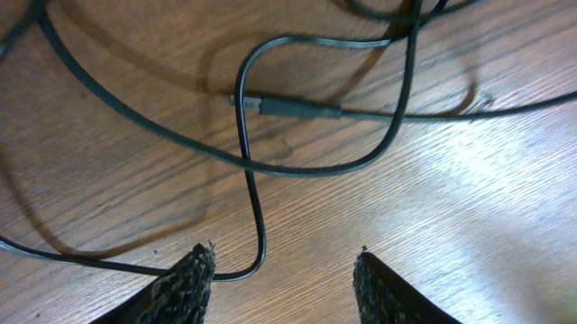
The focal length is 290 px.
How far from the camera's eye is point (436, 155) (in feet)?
0.52

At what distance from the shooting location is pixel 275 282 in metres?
0.16

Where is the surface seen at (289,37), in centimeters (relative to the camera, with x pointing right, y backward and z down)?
(0.0, -12.9, -5.5)

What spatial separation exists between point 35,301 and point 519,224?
27.6 centimetres

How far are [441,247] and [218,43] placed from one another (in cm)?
16.9

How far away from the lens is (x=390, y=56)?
0.458 feet

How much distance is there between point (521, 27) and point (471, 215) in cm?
10.6

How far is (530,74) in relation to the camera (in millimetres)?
157

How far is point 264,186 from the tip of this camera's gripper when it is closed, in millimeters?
56

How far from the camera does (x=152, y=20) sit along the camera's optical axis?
0.385ft

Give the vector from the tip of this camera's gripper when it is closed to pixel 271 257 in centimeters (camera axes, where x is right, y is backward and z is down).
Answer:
(-0.8, -6.3, 1.8)

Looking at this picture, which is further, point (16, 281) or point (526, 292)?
point (526, 292)

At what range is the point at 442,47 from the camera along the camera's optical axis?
0.470 ft

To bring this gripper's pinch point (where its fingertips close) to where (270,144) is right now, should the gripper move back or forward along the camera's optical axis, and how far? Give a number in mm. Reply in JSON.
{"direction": "forward", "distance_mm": 45}

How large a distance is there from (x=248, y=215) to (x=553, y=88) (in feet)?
0.60

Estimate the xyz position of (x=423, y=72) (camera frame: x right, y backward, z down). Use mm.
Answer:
(67, -145, -45)

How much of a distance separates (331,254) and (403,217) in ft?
0.15

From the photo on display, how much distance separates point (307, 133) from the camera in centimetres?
14.3

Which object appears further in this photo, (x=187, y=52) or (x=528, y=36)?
(x=528, y=36)

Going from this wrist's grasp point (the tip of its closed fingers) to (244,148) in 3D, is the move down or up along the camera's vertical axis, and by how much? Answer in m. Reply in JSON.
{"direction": "up", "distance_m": 0.040}

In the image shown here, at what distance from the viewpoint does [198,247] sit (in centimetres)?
14.8

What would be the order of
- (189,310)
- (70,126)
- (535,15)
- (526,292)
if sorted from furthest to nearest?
1. (526,292)
2. (535,15)
3. (70,126)
4. (189,310)

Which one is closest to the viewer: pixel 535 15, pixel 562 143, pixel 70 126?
pixel 70 126

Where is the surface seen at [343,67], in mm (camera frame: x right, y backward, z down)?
(25, -137, -45)

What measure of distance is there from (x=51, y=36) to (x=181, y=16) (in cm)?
4.9

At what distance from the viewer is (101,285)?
14.4 centimetres

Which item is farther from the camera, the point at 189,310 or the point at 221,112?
the point at 221,112
